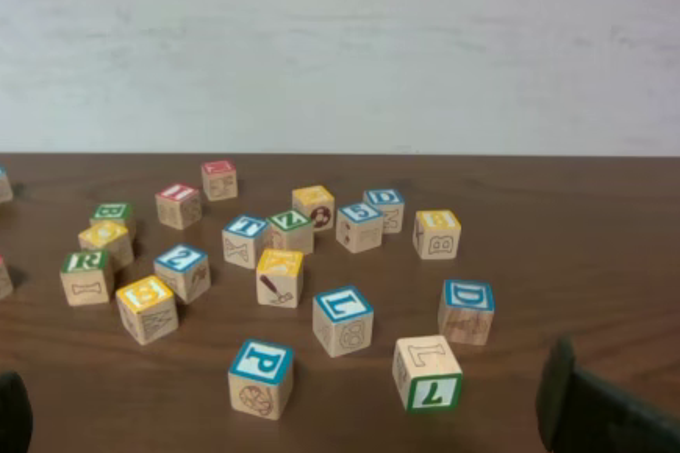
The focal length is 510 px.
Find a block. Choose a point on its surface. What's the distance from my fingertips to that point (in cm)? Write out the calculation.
Where the fingertips would meet: at (280, 420), depth ≈ 9.5 cm
Block: at (260, 375), depth ≈ 28.1 cm
Forward = object depth - fingertip depth = 28.1 - 9.5 = 18.6 cm
Right of the fingertips ≈ -1.1 cm
Down from the fingertips ≈ 4.4 cm
Total distance = √(forward² + right² + down²) = √(18.6² + (-1.1)² + 4.4²) = 19.1 cm
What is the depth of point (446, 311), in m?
0.336
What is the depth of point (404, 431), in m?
0.286
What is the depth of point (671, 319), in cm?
36.2
